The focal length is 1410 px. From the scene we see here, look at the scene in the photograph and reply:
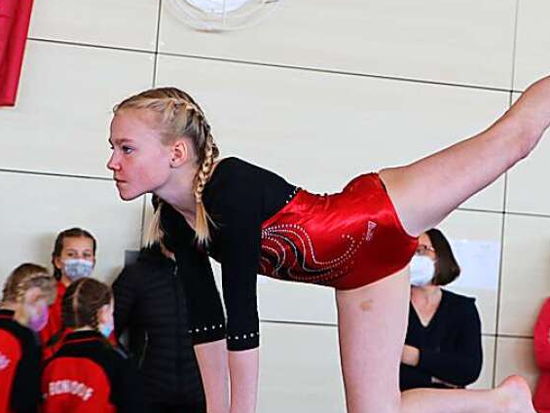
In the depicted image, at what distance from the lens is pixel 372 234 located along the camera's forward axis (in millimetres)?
4337

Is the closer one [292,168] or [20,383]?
[20,383]

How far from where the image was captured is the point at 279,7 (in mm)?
8425

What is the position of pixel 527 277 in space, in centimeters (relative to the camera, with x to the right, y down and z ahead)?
(158, 44, 887)

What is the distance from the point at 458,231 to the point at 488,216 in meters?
0.22

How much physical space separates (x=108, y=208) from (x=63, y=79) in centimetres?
78

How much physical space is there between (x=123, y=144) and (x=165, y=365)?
340 cm

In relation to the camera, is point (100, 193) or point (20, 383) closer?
point (20, 383)

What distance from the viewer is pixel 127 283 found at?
772 centimetres

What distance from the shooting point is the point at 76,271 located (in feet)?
25.3

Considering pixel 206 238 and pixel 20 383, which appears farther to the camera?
pixel 20 383

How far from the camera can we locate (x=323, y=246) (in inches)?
170

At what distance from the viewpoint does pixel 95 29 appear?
812 cm

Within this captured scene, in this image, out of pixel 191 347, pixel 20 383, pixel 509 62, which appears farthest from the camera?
pixel 509 62

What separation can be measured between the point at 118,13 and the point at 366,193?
4067mm

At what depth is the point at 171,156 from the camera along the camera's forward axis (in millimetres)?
4120

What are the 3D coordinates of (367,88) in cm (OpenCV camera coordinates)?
(56, -72, 860)

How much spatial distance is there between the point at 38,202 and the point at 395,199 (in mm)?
3995

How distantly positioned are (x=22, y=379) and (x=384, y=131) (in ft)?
10.7

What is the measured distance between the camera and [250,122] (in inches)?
330

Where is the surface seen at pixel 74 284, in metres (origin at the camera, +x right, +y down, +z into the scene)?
(-0.94, 0.37, 6.63)

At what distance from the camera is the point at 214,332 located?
14.3 ft

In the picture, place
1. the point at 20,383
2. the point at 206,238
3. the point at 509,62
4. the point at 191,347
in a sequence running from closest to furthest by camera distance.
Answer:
the point at 206,238 → the point at 20,383 → the point at 191,347 → the point at 509,62
